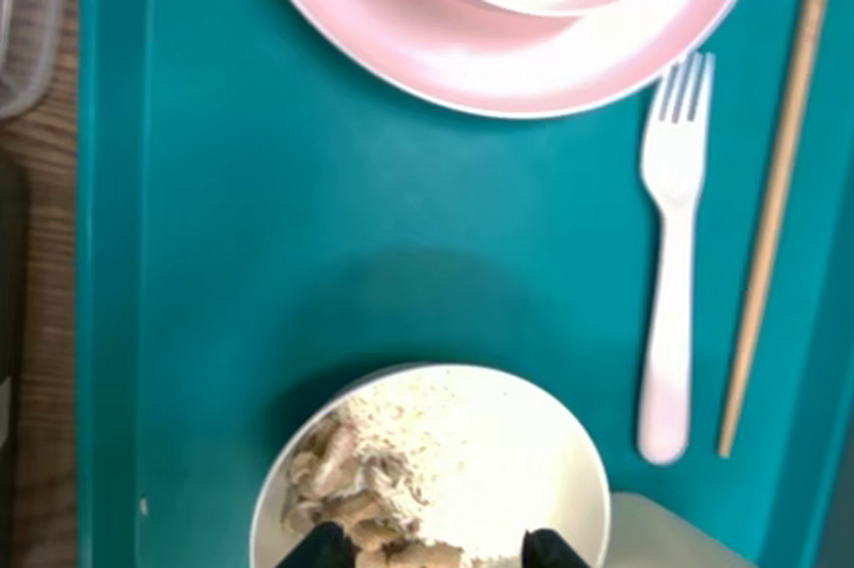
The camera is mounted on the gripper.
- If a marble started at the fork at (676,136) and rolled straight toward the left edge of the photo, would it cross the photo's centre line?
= yes
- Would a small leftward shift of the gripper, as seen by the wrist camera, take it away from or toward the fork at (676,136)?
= away from
